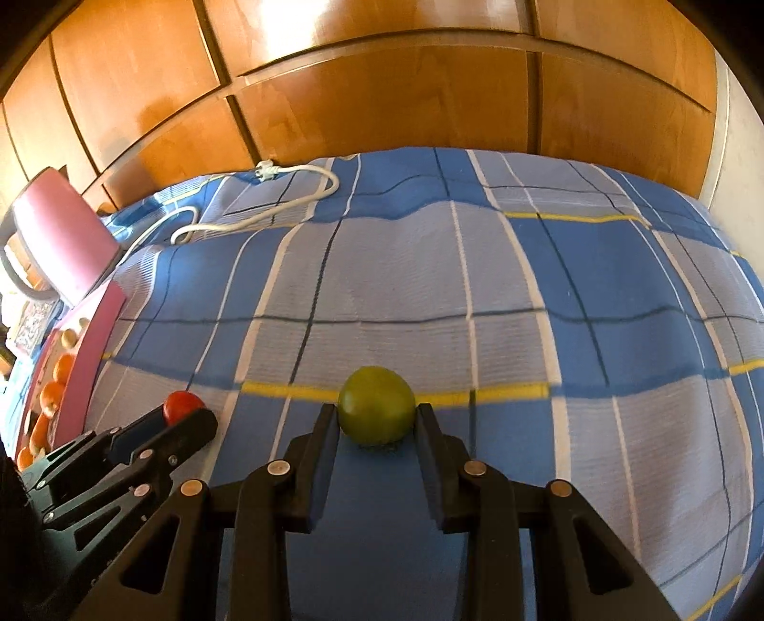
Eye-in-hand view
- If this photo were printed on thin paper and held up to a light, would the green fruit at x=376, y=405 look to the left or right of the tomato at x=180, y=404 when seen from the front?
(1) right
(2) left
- (1) right
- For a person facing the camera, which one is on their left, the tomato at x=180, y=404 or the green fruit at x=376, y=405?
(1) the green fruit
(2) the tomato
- (1) the green fruit
